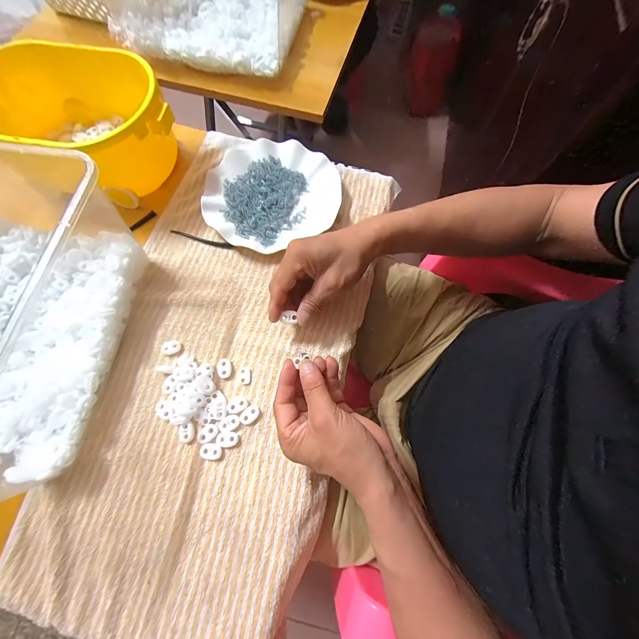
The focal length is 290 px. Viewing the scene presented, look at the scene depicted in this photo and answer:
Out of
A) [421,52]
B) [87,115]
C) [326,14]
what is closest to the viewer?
[87,115]

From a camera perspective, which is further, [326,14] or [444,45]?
[444,45]

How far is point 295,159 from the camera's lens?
417mm

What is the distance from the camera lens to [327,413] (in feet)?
0.805

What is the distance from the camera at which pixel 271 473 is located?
0.299 meters

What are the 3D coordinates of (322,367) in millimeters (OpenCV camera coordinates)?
(3, 48, 289)

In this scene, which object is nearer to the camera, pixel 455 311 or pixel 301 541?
pixel 301 541

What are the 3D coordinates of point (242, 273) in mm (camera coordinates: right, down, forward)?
(-101, -60, 374)

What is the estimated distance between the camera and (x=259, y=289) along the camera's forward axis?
368 millimetres

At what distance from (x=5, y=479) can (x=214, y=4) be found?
2.555ft

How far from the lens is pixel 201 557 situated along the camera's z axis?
27.5 cm

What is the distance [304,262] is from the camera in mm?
283

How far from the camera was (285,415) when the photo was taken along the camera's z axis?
0.888 feet

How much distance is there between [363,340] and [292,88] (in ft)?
1.506

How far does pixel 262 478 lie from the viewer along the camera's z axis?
0.298 meters

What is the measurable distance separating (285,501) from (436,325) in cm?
29.2

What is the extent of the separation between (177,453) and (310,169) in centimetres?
40.2

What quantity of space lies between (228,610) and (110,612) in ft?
0.351

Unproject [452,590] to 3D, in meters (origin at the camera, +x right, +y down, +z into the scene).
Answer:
(0.108, 0.220, 0.232)

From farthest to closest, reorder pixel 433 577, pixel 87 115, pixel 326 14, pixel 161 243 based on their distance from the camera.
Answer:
1. pixel 326 14
2. pixel 87 115
3. pixel 161 243
4. pixel 433 577

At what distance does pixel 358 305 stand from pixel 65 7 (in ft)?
2.590

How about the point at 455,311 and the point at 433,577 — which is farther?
the point at 455,311

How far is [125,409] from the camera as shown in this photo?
319 mm
